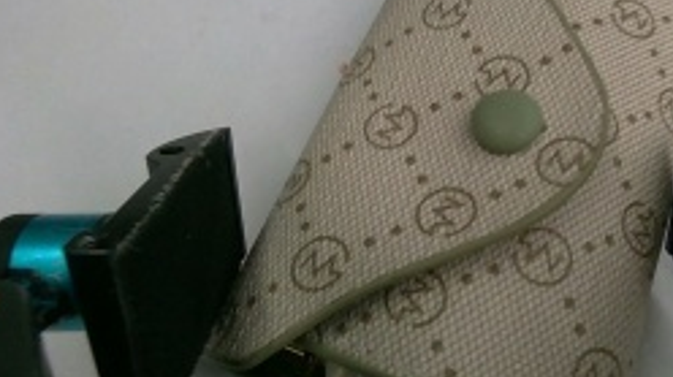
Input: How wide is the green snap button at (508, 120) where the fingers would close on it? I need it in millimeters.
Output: Best guess: 10 millimeters.
